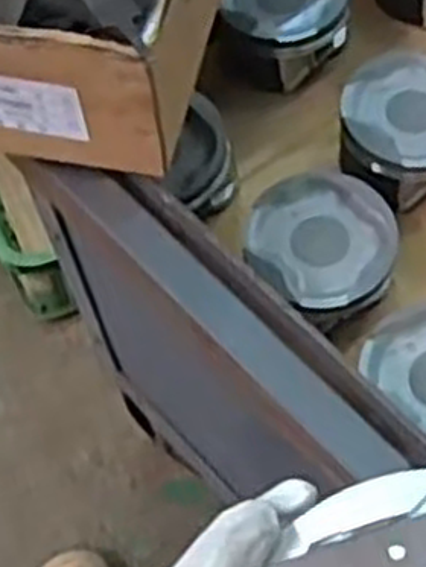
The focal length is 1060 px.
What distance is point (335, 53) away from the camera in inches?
29.89

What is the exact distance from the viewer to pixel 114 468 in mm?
1174

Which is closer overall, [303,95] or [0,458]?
[303,95]

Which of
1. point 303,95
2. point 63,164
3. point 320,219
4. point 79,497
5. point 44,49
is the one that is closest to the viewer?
point 44,49

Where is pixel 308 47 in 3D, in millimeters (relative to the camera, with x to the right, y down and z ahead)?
(65, -162, 719)

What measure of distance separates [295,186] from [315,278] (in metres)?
0.066

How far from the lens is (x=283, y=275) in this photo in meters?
0.619

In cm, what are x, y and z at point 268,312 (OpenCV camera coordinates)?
(2.7, 1.4, 51.8)

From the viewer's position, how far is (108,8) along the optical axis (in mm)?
513

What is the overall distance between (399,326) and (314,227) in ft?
0.268

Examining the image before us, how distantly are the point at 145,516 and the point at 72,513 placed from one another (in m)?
0.080

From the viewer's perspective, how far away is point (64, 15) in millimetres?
572

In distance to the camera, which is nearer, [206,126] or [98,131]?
[98,131]

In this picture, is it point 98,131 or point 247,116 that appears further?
point 247,116

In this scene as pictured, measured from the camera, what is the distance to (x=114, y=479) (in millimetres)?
1168

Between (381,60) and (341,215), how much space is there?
14.0 centimetres

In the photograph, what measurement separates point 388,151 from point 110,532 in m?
0.641

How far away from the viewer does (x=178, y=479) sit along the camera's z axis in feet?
3.793

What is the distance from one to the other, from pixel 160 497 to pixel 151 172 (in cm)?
67.8

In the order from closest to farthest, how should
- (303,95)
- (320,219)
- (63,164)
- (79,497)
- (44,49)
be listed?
(44,49) < (63,164) < (320,219) < (303,95) < (79,497)

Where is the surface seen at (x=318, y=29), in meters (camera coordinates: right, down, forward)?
(0.071, -0.171, 0.703)

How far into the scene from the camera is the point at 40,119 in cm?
52.9

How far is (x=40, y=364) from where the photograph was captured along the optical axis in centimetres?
123.3
